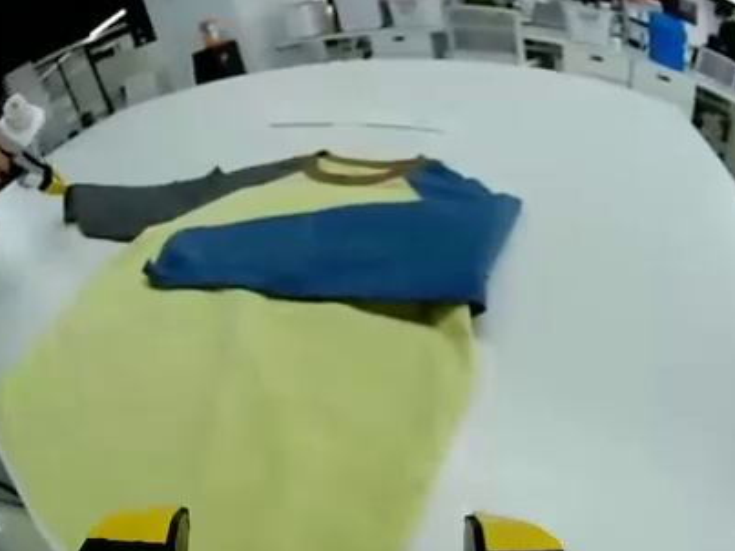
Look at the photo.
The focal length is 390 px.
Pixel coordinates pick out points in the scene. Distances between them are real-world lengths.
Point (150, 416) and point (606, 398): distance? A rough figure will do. 259 mm.
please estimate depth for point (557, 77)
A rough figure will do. 656 mm.
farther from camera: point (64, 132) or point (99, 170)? Point (64, 132).
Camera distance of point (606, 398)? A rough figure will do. 169 mm.
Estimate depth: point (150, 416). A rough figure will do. 192 mm.
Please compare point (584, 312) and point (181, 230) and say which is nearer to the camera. Point (584, 312).
